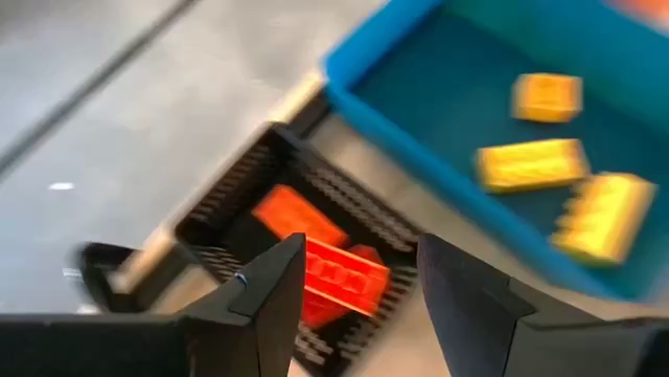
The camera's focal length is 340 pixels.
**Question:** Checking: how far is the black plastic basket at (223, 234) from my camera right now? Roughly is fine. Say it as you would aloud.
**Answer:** Twenty-eight centimetres

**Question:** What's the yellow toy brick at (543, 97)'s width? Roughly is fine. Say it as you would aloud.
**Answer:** Four centimetres

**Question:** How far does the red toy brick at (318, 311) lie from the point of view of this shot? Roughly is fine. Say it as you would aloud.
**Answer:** Twenty-four centimetres

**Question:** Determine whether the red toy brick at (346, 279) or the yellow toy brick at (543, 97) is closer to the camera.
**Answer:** The red toy brick

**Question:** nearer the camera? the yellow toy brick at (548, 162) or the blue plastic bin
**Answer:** The yellow toy brick

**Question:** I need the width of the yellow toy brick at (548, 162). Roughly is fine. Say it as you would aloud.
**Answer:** Three centimetres

